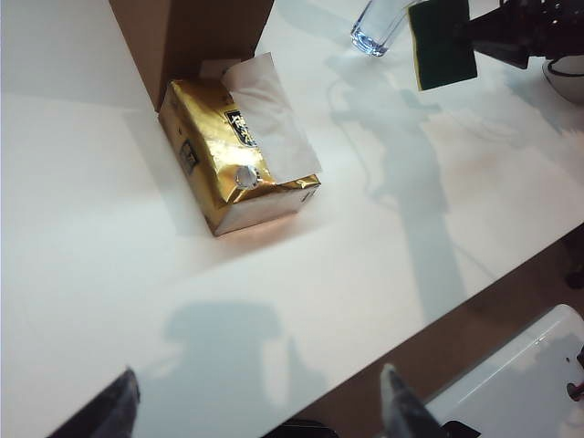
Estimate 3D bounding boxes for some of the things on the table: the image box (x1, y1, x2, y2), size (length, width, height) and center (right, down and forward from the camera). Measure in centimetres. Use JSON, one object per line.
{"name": "gold tissue pack", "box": [159, 78, 320, 235], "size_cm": [13.7, 9.7, 6.4], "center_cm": [-5.4, -6.2, 39.3]}

